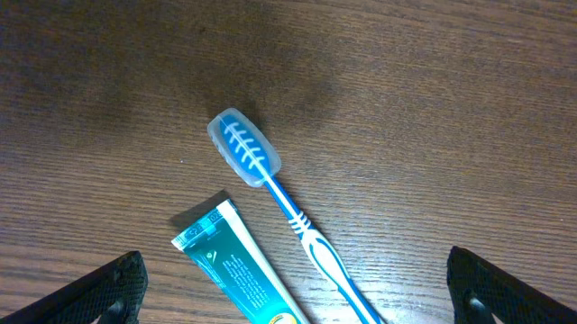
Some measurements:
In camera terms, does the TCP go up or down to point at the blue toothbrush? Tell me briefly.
Needs to go up.
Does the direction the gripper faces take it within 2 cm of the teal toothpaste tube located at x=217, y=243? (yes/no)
no
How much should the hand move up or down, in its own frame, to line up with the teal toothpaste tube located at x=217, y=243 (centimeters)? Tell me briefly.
You'd move 2.7 cm down.
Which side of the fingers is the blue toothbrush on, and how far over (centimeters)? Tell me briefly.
I'd say 1.7 cm left.
